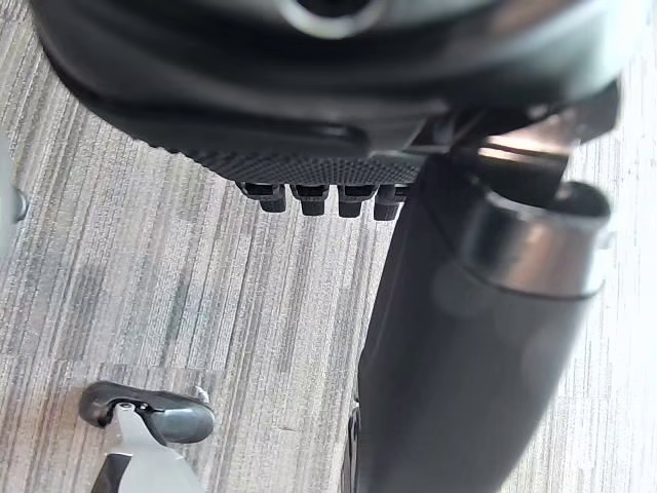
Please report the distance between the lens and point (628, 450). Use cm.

105.6 centimeters

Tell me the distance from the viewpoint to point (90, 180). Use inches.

20.2 inches

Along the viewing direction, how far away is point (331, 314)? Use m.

0.652 meters

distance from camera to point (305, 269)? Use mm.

636 millimeters

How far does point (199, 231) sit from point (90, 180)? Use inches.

7.3 inches

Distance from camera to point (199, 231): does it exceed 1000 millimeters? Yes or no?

no

